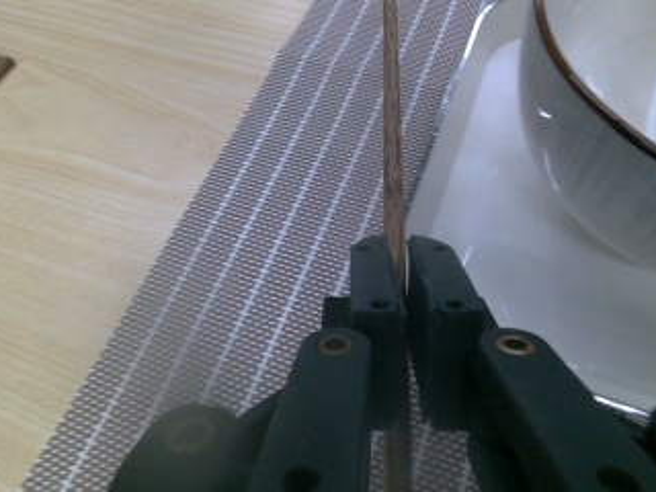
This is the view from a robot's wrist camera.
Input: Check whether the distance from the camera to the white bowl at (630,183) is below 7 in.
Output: Yep.
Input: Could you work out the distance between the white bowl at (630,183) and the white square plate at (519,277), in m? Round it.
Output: Approximately 0.06 m.
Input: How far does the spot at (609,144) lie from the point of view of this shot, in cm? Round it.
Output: The spot at (609,144) sits about 8 cm away.
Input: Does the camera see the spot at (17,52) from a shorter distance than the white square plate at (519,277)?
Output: Nope.
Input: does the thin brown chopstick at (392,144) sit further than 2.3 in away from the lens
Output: Yep.
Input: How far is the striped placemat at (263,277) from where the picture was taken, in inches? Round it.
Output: It's about 6 in away.
